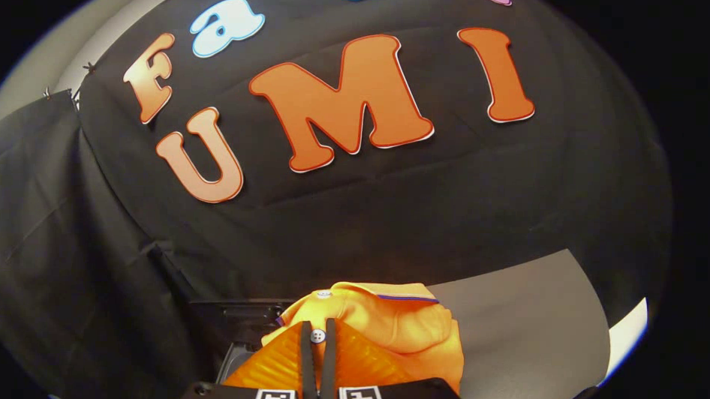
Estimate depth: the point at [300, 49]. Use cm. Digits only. 46.3
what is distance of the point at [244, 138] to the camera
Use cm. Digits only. 58.2
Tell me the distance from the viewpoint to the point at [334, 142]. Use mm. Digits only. 577
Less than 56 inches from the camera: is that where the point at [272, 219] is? Yes.
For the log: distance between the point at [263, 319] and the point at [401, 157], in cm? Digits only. 52.4
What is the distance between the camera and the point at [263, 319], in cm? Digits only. 42.0
